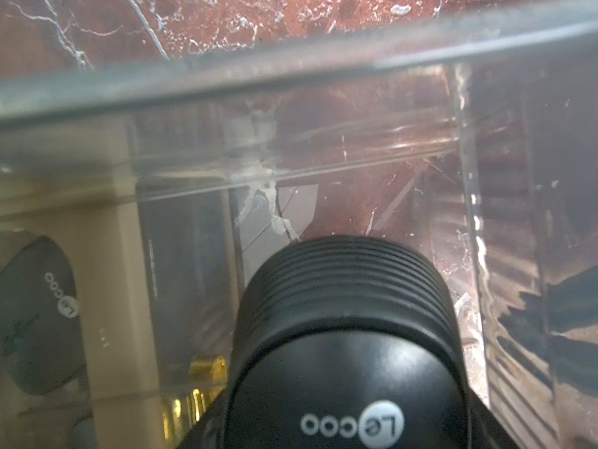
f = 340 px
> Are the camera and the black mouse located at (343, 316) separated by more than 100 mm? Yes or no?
no
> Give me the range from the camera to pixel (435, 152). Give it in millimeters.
169 mm
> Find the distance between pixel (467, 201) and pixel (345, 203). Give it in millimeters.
65 mm
